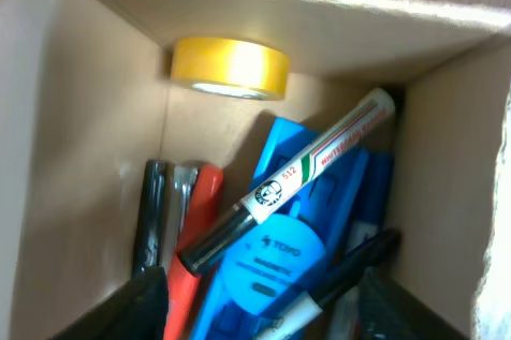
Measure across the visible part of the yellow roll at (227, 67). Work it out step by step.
Actual size: about 5.4 cm
Edges: (172, 58), (287, 77)
Size in the image = sqrt((287 - 172)^2 + (77 - 58)^2) = 117 px
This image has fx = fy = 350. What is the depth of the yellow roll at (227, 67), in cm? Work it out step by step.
Distance = focal length * actual size / size in the image = 350 * 5.4 / 117 = 16.2 cm
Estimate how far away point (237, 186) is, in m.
0.199
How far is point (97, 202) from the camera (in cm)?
15.0
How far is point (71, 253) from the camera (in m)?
0.138
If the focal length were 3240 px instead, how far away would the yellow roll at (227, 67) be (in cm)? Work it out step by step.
Distance = focal length * actual size / size in the image = 3240 * 5.4 / 117 = 149.5 cm
